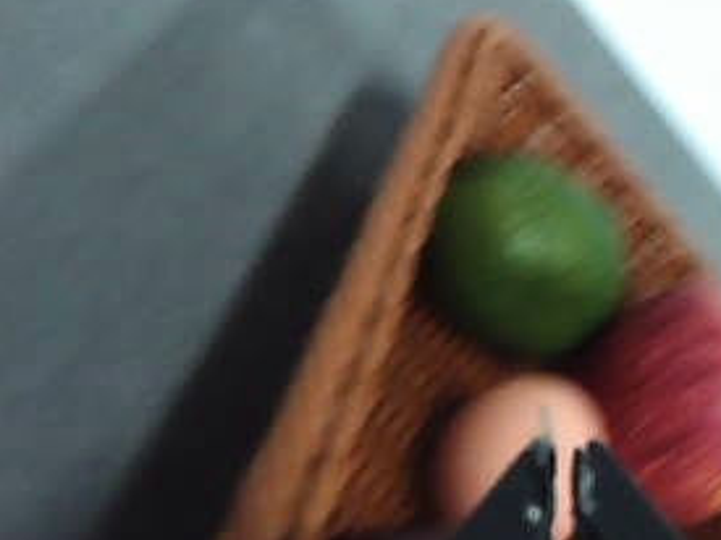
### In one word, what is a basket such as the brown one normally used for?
Storage

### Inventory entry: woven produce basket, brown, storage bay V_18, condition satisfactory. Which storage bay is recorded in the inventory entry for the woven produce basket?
Storage bay V_18

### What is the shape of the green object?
Roughly round

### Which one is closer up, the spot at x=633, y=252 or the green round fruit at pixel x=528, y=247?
the green round fruit at pixel x=528, y=247

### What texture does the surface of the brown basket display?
The brown basket has a woven, wicker-like texture.

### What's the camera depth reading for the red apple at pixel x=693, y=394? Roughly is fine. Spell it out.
thirty-five centimetres

